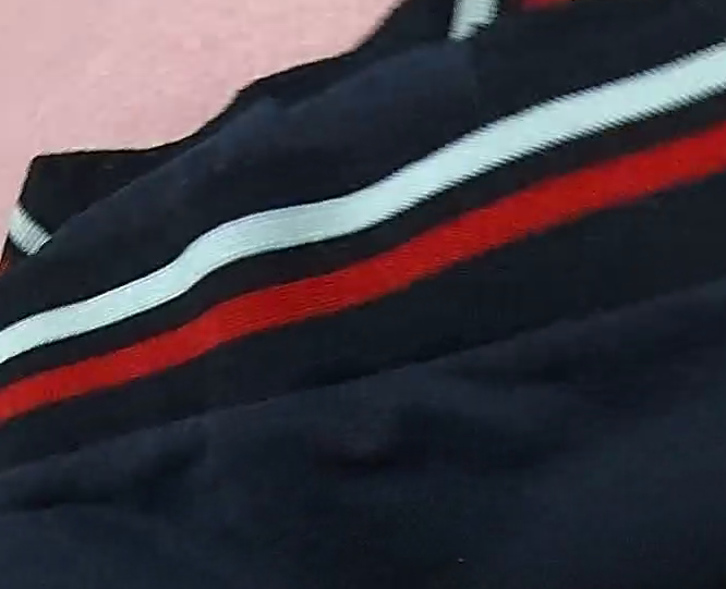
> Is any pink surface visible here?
Yes, in the upper left.
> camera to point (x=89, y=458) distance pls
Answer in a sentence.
That's 0.143m.
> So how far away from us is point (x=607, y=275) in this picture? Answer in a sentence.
That's 0.111m.
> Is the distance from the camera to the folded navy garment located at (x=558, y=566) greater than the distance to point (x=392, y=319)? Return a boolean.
false
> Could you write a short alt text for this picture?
A close-up of dark navy fabric with a white stripe and a red stripe, against a pink surface.
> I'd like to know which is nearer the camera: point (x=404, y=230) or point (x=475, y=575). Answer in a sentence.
Point (x=475, y=575) is closer to the camera.
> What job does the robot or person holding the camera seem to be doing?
Possibly handling or folding clothing
